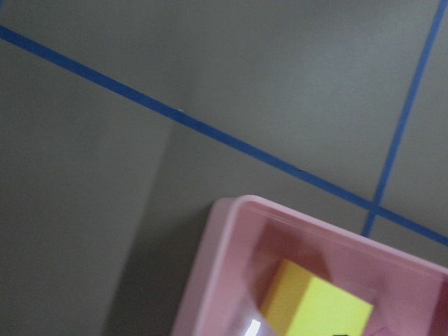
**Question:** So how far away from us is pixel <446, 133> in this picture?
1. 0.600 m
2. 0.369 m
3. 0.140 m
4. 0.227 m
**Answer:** 2.

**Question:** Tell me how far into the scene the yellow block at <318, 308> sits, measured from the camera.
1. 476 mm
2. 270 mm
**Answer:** 2.

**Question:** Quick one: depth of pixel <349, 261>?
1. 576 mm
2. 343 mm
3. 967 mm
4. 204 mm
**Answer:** 2.

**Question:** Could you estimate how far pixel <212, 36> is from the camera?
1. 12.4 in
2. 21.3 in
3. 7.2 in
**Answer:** 1.

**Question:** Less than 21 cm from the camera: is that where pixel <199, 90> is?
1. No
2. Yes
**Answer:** 1.

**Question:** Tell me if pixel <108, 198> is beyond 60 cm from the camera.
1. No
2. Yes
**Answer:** 1.

